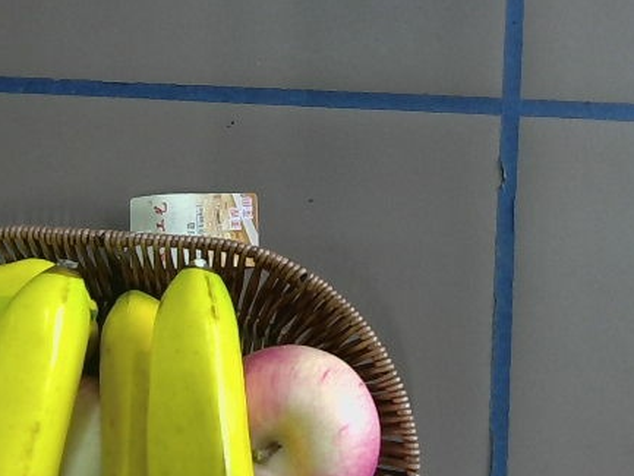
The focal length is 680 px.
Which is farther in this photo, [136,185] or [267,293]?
[136,185]

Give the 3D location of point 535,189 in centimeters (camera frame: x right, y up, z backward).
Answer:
(12.2, 2.7, -38.1)

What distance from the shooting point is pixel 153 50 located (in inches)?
15.80

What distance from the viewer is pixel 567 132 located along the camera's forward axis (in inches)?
15.09

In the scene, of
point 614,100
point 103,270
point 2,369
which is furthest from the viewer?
point 614,100

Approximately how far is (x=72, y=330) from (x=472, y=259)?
0.213m

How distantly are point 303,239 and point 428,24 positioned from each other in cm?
14.5

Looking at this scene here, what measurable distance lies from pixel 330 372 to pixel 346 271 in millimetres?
91

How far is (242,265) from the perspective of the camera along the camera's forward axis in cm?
34.7

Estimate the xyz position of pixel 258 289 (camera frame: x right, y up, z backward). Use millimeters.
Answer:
(-31, -27, -359)

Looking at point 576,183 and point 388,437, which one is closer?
point 388,437

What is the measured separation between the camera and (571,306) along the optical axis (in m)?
0.374

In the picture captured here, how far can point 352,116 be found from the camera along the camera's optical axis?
391 mm

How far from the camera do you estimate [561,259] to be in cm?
37.6

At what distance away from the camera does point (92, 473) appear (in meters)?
0.303

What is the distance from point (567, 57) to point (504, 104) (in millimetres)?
45

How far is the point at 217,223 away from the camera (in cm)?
38.2

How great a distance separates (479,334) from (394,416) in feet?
0.248

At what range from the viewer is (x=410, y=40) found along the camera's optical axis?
1.291ft

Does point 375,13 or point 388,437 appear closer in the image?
point 388,437

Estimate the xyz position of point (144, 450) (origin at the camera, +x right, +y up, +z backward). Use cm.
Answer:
(-7.6, -9.3, -29.6)

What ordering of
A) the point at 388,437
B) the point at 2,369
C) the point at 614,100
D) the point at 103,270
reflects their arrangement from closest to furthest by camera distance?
1. the point at 2,369
2. the point at 388,437
3. the point at 103,270
4. the point at 614,100

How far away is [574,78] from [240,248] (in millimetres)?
213
